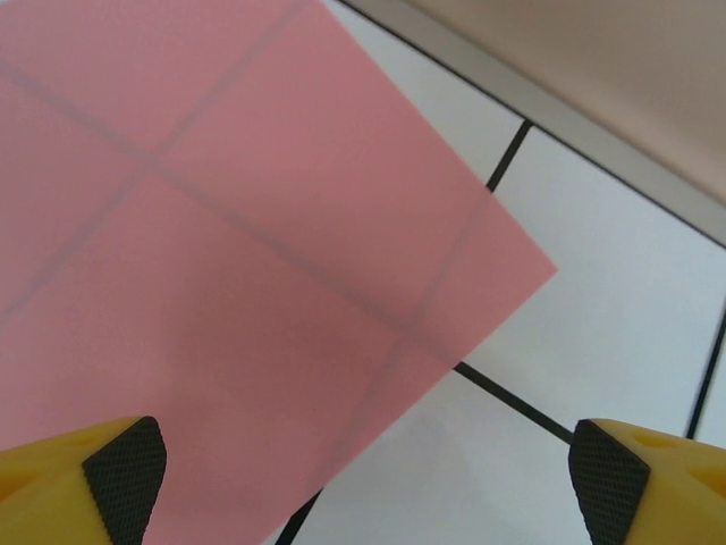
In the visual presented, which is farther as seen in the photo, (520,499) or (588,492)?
(520,499)

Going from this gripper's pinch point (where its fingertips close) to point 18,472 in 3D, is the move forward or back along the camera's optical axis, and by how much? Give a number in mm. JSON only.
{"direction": "back", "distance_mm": 23}

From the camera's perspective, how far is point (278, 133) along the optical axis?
152 mm

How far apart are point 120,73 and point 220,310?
8.9 centimetres

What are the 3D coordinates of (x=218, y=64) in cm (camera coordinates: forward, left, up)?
(15.6, 5.0, 7.4)

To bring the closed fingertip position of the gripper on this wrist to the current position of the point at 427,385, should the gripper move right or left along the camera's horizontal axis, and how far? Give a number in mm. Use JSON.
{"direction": "right", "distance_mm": 19}

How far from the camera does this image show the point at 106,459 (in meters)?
0.075

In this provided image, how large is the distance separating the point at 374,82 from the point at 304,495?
139mm

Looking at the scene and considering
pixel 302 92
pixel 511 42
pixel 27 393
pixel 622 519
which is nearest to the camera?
pixel 622 519

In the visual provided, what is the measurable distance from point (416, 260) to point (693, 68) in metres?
0.126

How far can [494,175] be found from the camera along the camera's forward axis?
162mm

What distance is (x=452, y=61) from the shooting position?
6.81 inches

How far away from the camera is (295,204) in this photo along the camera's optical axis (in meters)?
0.146

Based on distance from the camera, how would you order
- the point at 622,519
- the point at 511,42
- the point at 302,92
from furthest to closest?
the point at 511,42
the point at 302,92
the point at 622,519

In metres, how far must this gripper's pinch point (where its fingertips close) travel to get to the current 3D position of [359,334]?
0.047

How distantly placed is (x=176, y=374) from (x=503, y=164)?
130 millimetres

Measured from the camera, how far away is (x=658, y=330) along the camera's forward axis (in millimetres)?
155

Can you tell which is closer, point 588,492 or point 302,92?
point 588,492

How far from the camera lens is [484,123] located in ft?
0.549

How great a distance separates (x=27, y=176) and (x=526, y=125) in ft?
0.559

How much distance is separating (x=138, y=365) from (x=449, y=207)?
0.109 m

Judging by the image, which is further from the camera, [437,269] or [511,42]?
[511,42]

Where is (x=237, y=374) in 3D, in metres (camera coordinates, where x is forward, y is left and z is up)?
(0.129, 0.035, -0.028)

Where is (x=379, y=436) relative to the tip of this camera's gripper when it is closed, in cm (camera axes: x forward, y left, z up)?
(3.7, -0.4, -1.3)

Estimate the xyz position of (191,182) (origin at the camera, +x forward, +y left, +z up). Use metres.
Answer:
(0.142, 0.054, 0.030)

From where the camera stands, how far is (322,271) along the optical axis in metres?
0.141

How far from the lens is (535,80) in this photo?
178 millimetres
